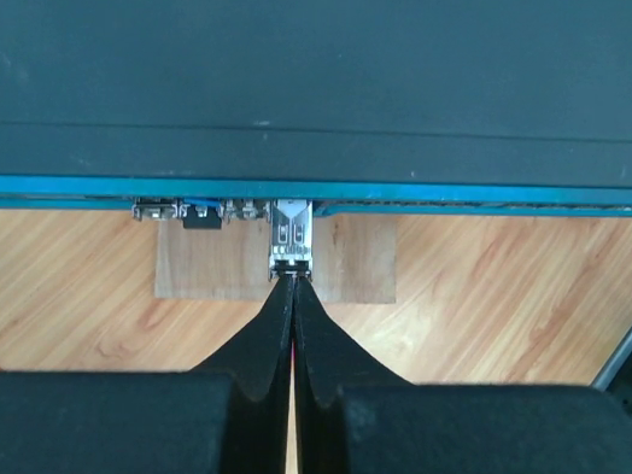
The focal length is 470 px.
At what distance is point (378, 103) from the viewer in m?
0.15

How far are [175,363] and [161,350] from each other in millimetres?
18

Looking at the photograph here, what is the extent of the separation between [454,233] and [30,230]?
402 mm

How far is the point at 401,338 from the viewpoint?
1.501ft

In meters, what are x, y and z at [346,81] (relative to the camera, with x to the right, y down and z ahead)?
(0.010, -0.049, 0.146)

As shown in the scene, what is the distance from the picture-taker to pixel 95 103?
13.4 cm

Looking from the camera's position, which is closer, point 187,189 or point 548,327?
point 187,189

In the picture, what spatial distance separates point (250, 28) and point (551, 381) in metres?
0.47

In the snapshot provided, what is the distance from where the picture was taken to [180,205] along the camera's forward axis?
0.14 meters

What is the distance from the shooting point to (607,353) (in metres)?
0.49

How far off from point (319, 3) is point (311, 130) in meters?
0.04

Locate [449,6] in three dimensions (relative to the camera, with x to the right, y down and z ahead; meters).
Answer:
(0.044, -0.076, 0.155)

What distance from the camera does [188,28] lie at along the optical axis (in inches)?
5.52

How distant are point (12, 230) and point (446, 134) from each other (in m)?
0.41

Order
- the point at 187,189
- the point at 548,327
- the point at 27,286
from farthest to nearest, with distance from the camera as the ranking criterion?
the point at 548,327
the point at 27,286
the point at 187,189

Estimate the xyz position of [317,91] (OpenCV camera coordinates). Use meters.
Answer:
(0.000, -0.045, 0.144)

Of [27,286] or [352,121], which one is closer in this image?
[352,121]

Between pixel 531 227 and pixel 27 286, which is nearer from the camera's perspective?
pixel 27 286

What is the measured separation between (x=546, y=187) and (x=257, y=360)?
0.378ft

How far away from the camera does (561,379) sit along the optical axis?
481 mm

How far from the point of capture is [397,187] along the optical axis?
145 mm

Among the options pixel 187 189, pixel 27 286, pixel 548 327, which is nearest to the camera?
pixel 187 189

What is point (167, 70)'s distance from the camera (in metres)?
0.14
